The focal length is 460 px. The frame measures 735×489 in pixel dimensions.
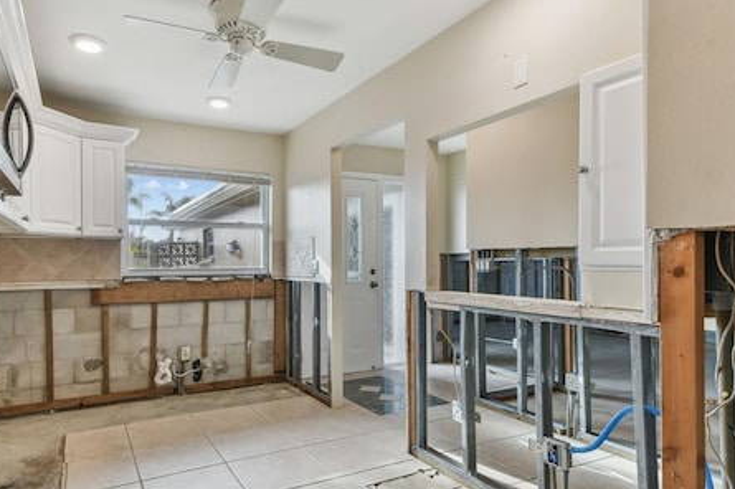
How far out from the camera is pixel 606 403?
4.06 metres

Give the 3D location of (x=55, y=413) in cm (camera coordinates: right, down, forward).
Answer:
(-260, 141, 343)

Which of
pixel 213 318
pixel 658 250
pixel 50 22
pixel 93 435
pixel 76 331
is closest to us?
pixel 658 250

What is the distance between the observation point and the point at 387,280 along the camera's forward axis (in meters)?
5.44

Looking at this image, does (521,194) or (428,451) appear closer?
(428,451)

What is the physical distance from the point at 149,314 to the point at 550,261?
3.60 m

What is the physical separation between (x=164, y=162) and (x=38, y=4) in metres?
1.95

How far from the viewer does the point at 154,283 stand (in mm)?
3979

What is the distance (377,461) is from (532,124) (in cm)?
302

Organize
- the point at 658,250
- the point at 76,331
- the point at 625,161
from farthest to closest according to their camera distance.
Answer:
1. the point at 76,331
2. the point at 625,161
3. the point at 658,250

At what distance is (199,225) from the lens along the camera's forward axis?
14.1ft

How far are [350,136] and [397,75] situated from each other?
67 cm

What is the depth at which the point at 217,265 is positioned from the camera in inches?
174

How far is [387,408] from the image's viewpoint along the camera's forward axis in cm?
386

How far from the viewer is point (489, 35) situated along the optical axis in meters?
2.52

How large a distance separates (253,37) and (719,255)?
2137 millimetres

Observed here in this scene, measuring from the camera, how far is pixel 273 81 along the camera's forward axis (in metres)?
3.35

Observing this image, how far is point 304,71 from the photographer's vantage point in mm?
3218

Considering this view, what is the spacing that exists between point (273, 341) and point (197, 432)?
60.7 inches

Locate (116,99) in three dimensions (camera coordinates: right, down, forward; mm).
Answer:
(-2092, -1200, 3563)

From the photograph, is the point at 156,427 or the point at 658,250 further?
the point at 156,427

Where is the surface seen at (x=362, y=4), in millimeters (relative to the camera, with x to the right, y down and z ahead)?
(-46, -1266, 2468)
